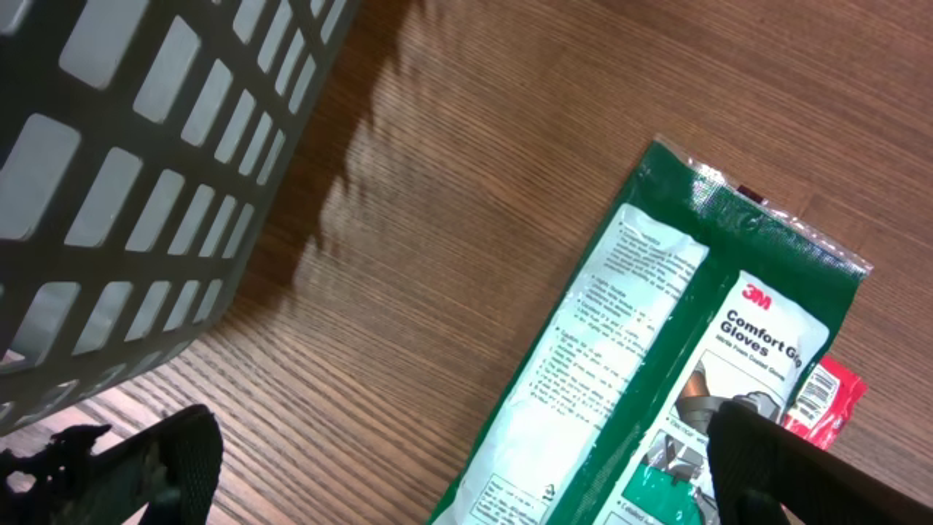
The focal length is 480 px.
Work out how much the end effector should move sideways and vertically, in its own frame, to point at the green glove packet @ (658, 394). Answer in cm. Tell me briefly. Shift 9.7 cm to the right and 9.4 cm down.
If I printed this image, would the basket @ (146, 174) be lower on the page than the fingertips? No.
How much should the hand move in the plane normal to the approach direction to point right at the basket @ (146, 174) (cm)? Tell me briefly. It's 9.1 cm to the left and 3.6 cm up.
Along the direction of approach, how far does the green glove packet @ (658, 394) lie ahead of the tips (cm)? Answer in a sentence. The forward distance from the fingertips along the gripper's axis to the green glove packet @ (658, 394) is 11.7 cm.
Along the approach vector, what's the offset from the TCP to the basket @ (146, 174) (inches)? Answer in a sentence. Along the tool axis, the basket @ (146, 174) sits beyond the tool tip by 2.4 in.
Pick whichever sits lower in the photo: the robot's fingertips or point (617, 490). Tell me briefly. In the photo, point (617, 490) appears lower than the robot's fingertips.
